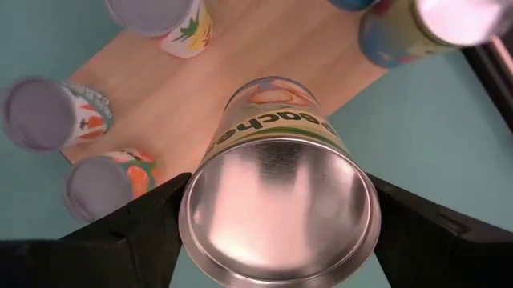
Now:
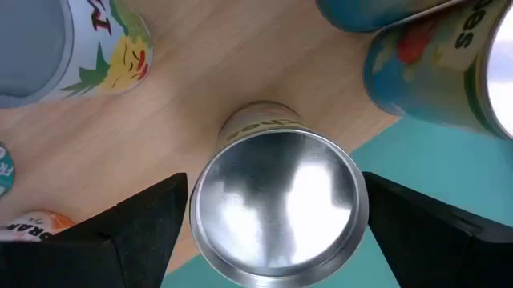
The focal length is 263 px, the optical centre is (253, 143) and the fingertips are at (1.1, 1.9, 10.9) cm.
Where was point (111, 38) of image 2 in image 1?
[203, 6]
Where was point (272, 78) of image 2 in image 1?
[288, 48]
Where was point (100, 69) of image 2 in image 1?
[195, 24]
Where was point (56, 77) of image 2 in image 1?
[181, 20]
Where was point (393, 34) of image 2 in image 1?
[375, 5]
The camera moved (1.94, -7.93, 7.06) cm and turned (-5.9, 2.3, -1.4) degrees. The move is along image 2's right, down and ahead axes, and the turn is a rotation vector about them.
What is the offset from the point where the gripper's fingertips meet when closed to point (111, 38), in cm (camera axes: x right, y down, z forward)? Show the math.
Match in image 1: (203, 6)
Lens distortion: small
With the camera's turn undone = (203, 6) rotated by (5.9, -2.3, 1.4) degrees = (192, -33)
Parallax in x = 192 - 111 = 81 px
Pixels from centre = 192 - 253 = -61 px
Depth = (focal length × move right - pixels from centre × move ahead) / parallax = (263 × 1.94 - (-61) × 7.06) / 81 = (510.22 - (-430.66)) / 81 = 940.88 / 81 = 11.6 cm
Right of the camera ≈ -6.4 cm
Down from the camera ≈ -4.7 cm
Offset = (right, down, depth) - fingertips = (-6.4, -4.7, 11.6) - (1.1, 1.9, 10.9) = (-7.5, -6.6, 0.7) cm
Between the fingers? no
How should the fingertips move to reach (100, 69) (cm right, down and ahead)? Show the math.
Match in image 1: (195, 24)
Lens distortion: small
With the camera's turn undone = (195, 24) rotated by (5.9, -2.3, 1.4) degrees = (184, -13)
Parallax in x = 184 - 100 = 84 px
Pixels from centre = 184 - 253 = -69 px
Depth = (focal length × move right - pixels from centre × move ahead) / parallax = (263 × 1.94 - (-69) × 7.06) / 84 = (510.22 - (-487.14)) / 84 = 997.36 / 84 = 11.9 cm
Right of the camera = (x - centre x) × depth / focal length = (100 - 253) × 11.9 / 263 = -6.9 cm
Down from the camera = (y - centre y) × depth / focal length = (69 - 143) × 11.9 / 263 = -3.3 cm
Offset = (right, down, depth) - fingertips = (-6.9, -3.3, 11.9) - (1.1, 1.9, 10.9) = (-8.0, -5.2, 1.0) cm
Between the fingers? no
